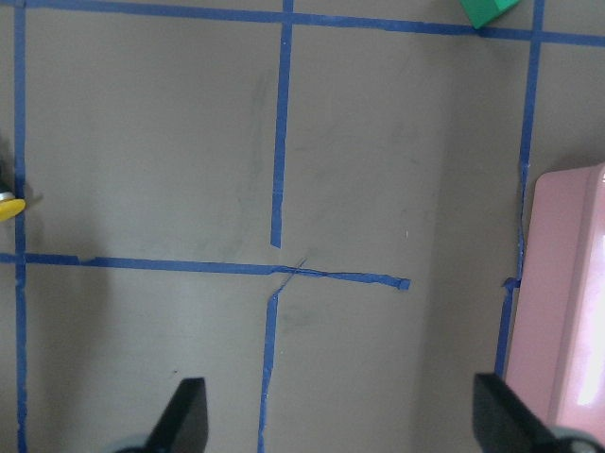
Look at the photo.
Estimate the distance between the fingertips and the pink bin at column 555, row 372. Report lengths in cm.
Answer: 29 cm
